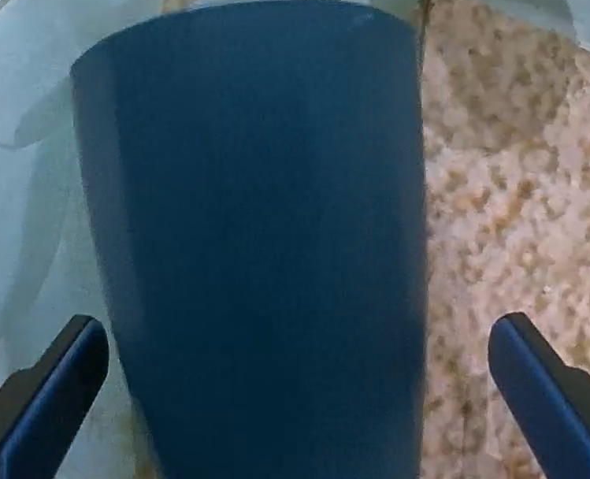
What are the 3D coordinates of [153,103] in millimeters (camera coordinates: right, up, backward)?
(-21, 19, -66)

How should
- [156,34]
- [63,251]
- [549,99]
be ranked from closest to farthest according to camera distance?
1. [156,34]
2. [549,99]
3. [63,251]

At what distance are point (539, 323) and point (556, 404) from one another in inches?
2.35

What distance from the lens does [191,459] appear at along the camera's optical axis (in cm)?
8.2

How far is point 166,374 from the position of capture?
7.8cm

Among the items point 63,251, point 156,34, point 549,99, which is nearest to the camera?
point 156,34

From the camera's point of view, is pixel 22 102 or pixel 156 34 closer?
pixel 156 34

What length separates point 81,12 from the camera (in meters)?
0.15

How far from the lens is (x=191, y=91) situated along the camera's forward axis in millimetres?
64

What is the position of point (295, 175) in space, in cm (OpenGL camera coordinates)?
(0.0, 0.9, -6.7)

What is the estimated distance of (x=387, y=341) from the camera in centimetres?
7.9

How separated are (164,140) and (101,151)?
0.048 feet

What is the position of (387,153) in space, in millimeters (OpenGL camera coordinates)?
(15, 13, -74)

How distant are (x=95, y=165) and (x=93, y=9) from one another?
4.28 inches

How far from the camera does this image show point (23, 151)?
152 mm

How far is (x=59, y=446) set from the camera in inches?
3.32

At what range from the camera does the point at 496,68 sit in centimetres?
13.2

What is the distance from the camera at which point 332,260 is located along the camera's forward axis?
2.78 inches

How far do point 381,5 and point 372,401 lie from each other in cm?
11.6

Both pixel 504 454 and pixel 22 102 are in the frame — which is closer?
pixel 504 454

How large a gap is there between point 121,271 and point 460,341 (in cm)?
9.7

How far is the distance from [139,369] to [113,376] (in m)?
0.08
